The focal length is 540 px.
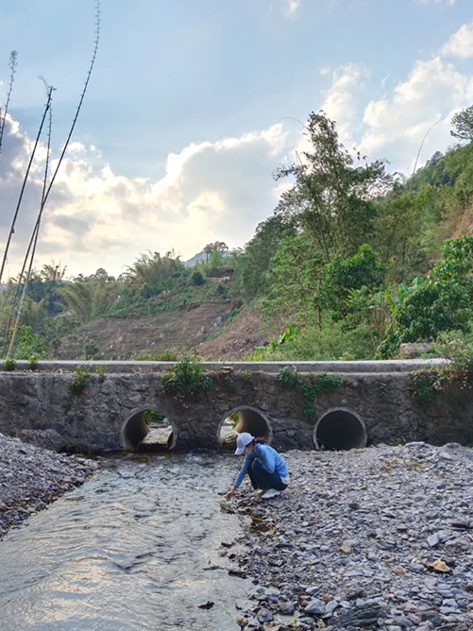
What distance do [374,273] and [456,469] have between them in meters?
13.0

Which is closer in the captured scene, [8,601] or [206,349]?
[8,601]

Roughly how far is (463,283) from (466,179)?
2047 centimetres

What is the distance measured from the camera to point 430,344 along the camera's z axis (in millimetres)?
14752

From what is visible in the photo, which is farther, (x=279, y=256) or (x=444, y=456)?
(x=279, y=256)

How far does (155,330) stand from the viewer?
143ft

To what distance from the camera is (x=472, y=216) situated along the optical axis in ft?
107

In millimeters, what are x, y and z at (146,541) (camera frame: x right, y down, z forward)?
(-1177, 2960, 7081)

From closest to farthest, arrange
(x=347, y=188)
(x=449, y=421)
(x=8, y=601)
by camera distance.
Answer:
1. (x=8, y=601)
2. (x=449, y=421)
3. (x=347, y=188)

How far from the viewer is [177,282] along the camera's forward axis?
51688 millimetres

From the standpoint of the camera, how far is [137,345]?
136 ft

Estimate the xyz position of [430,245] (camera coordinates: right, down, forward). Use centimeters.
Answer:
(1211, -441, 3360)

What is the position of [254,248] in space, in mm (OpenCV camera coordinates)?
(1402, -5230, 41870)

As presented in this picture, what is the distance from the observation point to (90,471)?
10.6 meters

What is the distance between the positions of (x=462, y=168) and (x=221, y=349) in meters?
19.9

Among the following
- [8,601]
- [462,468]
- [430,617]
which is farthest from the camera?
[462,468]

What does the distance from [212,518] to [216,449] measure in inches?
183

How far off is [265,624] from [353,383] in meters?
8.06

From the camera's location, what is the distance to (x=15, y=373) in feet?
43.3

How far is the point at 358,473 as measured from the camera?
29.7ft

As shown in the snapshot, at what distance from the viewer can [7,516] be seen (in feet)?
25.3

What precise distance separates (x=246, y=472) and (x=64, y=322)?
3843cm

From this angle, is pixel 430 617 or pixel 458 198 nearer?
pixel 430 617
